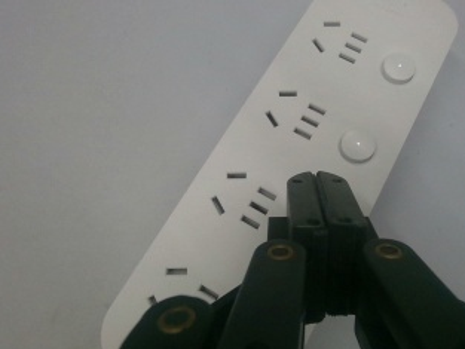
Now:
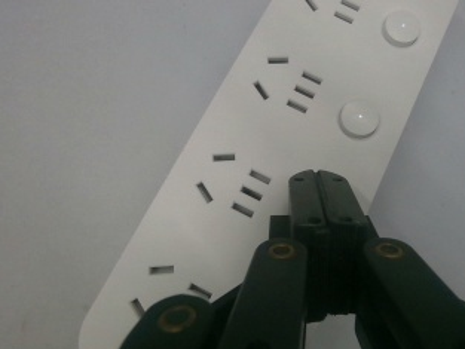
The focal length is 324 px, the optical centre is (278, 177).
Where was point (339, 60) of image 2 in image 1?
[342, 94]
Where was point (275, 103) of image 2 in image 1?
[284, 130]
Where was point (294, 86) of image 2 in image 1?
[301, 116]
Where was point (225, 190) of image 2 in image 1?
[235, 204]
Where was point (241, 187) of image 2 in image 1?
[250, 202]
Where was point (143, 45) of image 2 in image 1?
[173, 77]
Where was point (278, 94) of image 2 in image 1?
[287, 122]
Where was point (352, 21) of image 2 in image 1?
[354, 61]
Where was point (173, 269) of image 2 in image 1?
[186, 271]
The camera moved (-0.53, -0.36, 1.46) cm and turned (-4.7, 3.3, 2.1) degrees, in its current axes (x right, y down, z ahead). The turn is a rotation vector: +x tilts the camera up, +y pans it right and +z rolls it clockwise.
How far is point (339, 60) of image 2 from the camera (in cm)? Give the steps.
Same point in image 1: (342, 94)
Lens distortion: small
Corrected for the turn = (342, 94) rotated by (4.7, -3.3, -2.1) degrees = (321, 64)
Parallax in x = 321 - 339 = -18 px
Pixels from centre = 321 - 278 = 43 px
Depth = (focal length * move right - pixels from centre * move ahead) / parallax = (324 * (-0.53) - 43 * 1.46) / (-18) = (-171.72 - 62.78) / (-18) = -234.5 / (-18) = 13.0 cm
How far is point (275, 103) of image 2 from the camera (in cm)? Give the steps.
Same point in image 1: (284, 130)
Lens distortion: small
Corrected for the turn = (284, 130) rotated by (4.7, -3.3, -2.1) degrees = (263, 103)
Parallax in x = 263 - 275 = -12 px
Pixels from centre = 263 - 278 = -15 px
Depth = (focal length * move right - pixels from centre * move ahead) / parallax = (324 * (-0.53) - (-15) * 1.46) / (-12) = (-171.72 - (-21.9)) / (-12) = -149.82 / (-12) = 12.5 cm
